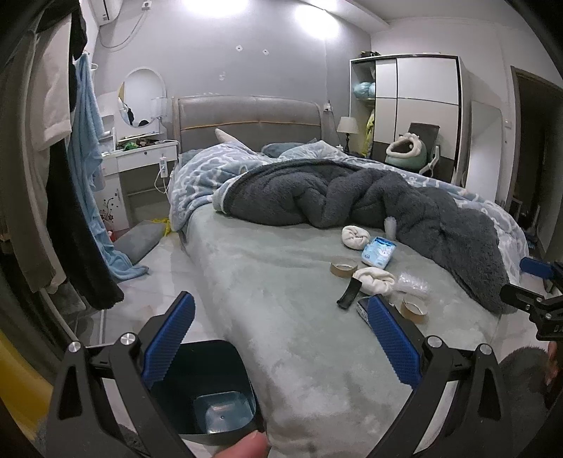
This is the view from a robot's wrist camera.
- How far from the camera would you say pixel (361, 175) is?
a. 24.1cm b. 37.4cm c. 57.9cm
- c. 57.9cm
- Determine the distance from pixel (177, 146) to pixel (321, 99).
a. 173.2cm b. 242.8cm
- a. 173.2cm
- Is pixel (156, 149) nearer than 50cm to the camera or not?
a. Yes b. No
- b. No
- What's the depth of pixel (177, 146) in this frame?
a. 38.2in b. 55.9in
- b. 55.9in
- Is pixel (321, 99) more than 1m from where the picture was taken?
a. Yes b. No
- a. Yes
